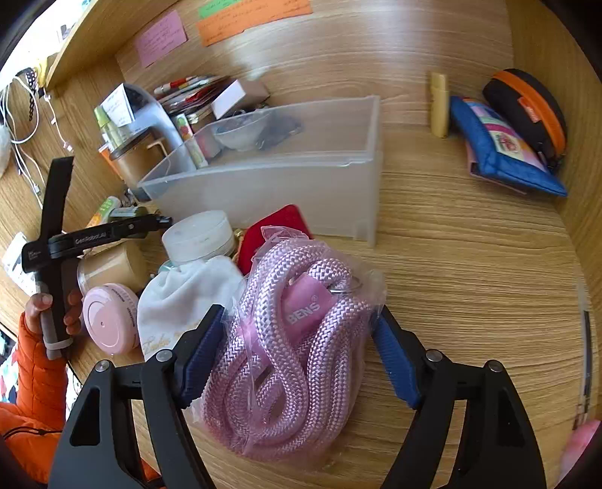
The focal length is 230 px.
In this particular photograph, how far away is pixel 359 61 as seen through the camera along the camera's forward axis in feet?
0.860

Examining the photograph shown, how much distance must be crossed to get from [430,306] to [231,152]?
0.352 meters

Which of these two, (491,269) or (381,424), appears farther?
(491,269)

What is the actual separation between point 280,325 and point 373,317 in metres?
0.043

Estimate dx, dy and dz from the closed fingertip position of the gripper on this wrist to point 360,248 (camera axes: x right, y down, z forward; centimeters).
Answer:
(4.8, -3.7, 5.1)

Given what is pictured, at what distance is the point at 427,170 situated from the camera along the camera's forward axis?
0.749 ft

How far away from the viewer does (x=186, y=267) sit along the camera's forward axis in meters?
0.143

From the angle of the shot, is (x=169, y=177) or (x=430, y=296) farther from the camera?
(x=169, y=177)

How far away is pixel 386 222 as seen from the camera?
0.631ft

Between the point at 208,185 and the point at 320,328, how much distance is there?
0.154m

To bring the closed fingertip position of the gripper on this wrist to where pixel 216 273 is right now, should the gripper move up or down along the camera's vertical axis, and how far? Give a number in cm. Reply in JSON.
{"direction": "up", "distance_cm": 2.2}

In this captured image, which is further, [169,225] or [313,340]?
[169,225]

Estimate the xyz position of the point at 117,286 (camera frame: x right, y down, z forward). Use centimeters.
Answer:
(-15.9, 3.3, 15.7)

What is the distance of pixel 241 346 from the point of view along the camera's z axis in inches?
3.47

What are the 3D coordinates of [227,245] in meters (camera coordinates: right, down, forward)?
(-0.058, -0.004, 0.184)

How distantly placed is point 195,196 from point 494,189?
1.049 ft

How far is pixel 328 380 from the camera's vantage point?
0.270ft

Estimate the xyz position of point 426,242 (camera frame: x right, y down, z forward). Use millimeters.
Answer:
(104, -5, 168)

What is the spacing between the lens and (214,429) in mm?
74

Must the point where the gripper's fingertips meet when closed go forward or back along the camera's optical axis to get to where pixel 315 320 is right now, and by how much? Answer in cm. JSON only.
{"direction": "back", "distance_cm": 3.7}

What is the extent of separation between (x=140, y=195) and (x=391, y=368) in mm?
435

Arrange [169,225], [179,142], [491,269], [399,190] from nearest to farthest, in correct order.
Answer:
[491,269]
[399,190]
[169,225]
[179,142]

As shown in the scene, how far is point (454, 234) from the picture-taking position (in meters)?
0.165

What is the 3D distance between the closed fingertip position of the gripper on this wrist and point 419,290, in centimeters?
8.5

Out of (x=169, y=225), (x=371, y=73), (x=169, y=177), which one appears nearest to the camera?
(x=169, y=177)

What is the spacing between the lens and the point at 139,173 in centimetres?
31.0

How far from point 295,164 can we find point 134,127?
40.6 cm
